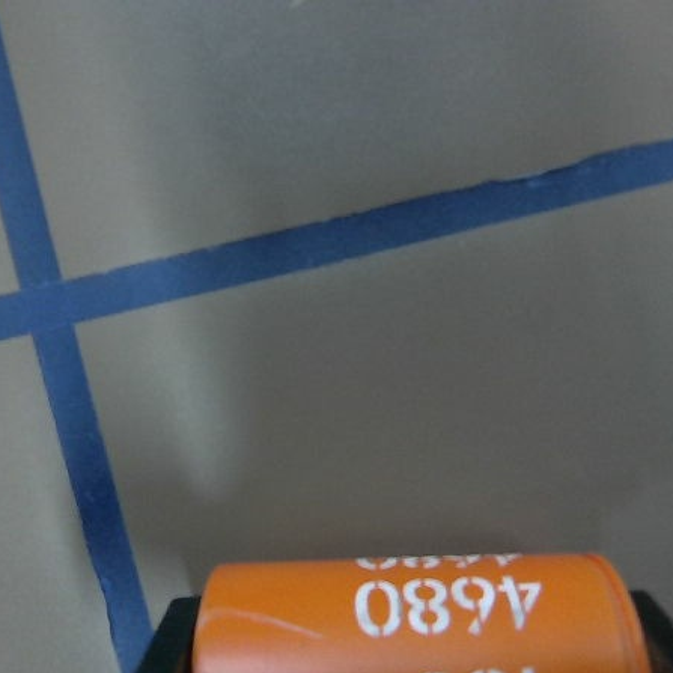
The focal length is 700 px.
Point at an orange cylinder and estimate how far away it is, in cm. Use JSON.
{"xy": [458, 639], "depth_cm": 12.2}
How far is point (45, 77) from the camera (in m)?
0.158
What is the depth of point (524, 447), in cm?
16.3
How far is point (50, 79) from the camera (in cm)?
15.8
